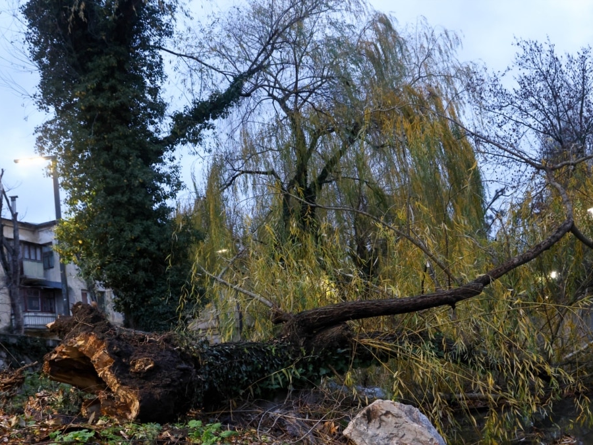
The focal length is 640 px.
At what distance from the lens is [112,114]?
1250 centimetres

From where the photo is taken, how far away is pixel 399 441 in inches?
175

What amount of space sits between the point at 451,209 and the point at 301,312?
10.3 ft

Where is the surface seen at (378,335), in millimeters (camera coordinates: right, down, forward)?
(775, 1070, 6061)

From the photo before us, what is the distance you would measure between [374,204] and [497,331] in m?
3.61

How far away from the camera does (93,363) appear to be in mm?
4636

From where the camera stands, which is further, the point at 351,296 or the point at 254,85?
the point at 254,85

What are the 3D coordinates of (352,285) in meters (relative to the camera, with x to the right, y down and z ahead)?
(0.58, 0.65, 6.73)

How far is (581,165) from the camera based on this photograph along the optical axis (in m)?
7.42

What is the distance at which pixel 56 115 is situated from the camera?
12889 mm

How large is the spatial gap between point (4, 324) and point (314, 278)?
2524 cm

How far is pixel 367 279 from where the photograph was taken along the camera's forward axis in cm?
726

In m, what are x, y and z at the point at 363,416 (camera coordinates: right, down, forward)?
(0.49, 1.41, 4.68)

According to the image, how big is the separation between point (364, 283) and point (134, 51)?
8.45 metres

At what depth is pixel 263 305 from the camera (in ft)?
22.6

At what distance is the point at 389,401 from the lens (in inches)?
185

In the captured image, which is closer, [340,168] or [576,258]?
[576,258]

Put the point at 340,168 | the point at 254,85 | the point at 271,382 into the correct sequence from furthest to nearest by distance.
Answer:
the point at 254,85
the point at 340,168
the point at 271,382

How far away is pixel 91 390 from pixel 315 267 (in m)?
2.85

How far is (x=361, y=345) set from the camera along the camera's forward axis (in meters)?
6.02

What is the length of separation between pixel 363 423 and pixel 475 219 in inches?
155

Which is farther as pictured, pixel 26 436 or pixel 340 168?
pixel 340 168

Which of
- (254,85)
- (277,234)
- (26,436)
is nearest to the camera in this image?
(26,436)
